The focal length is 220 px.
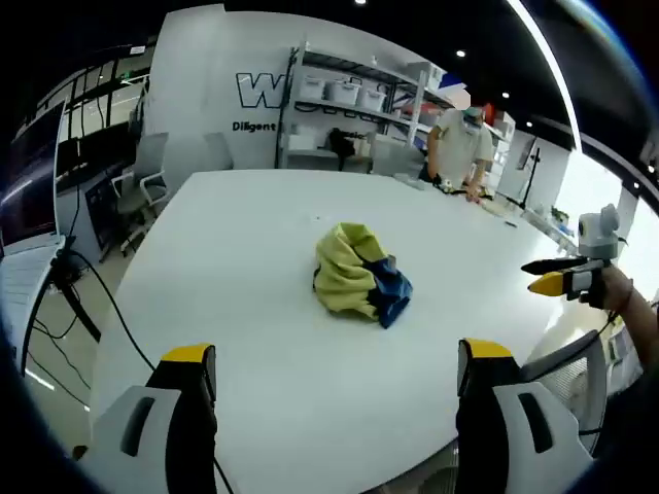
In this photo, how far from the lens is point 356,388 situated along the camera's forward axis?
228 mm

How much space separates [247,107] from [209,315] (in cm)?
260.3

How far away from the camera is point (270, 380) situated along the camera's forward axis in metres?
0.22

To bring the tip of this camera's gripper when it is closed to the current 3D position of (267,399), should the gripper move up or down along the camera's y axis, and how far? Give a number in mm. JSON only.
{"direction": "down", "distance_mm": 126}

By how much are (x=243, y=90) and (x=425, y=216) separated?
8.068ft

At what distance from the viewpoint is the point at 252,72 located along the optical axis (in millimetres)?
1803

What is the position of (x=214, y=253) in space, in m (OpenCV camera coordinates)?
(-0.249, 0.015, 0.407)

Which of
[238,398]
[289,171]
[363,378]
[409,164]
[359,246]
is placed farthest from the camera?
[409,164]

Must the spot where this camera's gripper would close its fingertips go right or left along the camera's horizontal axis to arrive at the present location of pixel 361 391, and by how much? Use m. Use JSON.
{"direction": "right", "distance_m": 0.037}

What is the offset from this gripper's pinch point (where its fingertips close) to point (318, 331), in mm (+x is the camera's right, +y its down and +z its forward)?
(-20, 73, 174)

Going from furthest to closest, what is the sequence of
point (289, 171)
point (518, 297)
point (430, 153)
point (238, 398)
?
point (430, 153) → point (289, 171) → point (518, 297) → point (238, 398)

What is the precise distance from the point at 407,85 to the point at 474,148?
1679 mm

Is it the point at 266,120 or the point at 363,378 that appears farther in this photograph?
the point at 266,120

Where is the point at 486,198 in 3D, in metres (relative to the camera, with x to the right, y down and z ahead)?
(1.318, -0.418, 1.522)

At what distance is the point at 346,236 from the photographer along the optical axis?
367 millimetres

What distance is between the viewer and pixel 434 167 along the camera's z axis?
151.8 centimetres

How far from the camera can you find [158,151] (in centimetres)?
126.5

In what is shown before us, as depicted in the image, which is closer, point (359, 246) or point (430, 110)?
point (359, 246)

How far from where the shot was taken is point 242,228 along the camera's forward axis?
507 mm

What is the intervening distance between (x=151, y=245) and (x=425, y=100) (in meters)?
3.69

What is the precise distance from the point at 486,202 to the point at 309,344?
5.466 ft

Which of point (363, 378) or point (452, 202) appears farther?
point (452, 202)

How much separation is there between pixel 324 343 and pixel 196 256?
312 millimetres

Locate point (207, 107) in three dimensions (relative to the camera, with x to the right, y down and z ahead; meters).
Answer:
(-1.428, -1.565, 1.781)

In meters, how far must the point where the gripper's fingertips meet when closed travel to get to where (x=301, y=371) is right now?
0.16

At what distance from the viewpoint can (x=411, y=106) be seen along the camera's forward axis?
100.11 inches

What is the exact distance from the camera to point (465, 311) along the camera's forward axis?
0.37m
